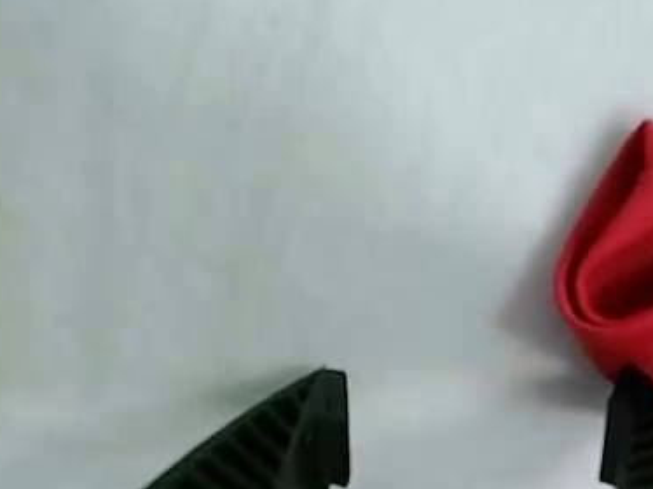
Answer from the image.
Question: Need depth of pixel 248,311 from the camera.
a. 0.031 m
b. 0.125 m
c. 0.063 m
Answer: b.

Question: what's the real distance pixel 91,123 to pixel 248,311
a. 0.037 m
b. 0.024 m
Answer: a.

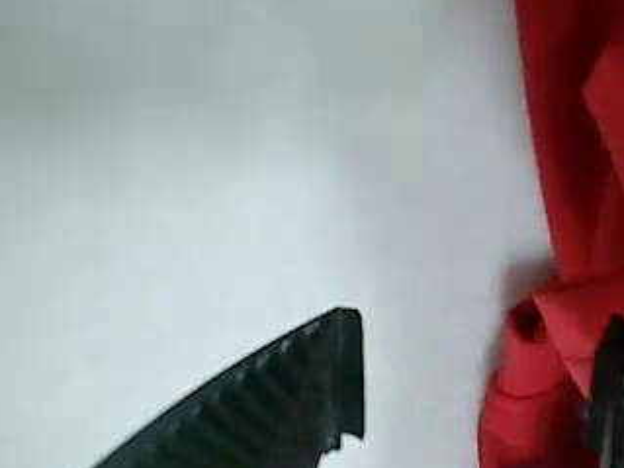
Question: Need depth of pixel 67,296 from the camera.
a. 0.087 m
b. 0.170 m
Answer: b.

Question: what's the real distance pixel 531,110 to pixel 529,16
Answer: 0.018 m

